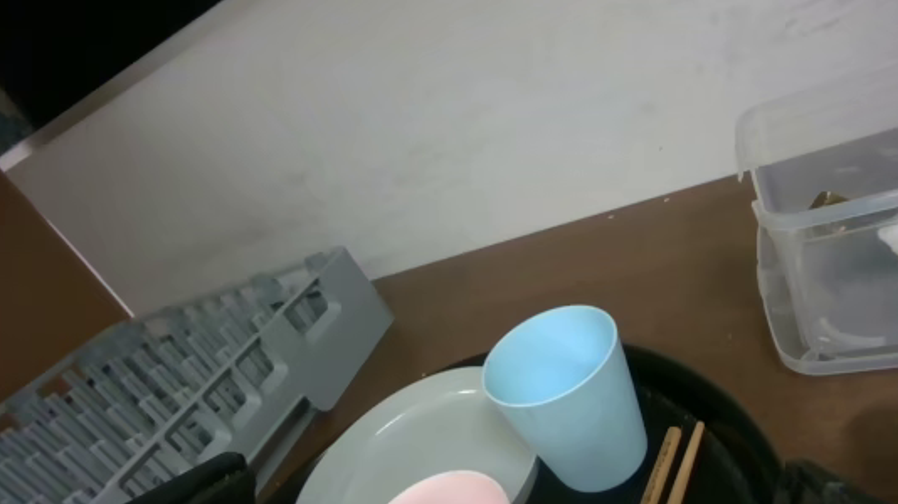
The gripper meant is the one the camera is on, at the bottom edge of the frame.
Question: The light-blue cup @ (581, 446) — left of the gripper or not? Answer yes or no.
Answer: no

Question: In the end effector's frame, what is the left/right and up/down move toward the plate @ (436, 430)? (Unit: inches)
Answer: Shift 2.3 in left and 8.0 in down.

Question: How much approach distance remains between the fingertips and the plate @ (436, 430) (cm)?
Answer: 25.8 cm ahead.

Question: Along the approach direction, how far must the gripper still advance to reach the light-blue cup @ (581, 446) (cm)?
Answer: Approximately 14.6 cm.

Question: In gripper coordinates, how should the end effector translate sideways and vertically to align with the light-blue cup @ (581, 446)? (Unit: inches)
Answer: Shift 1.4 in right and 4.7 in down.

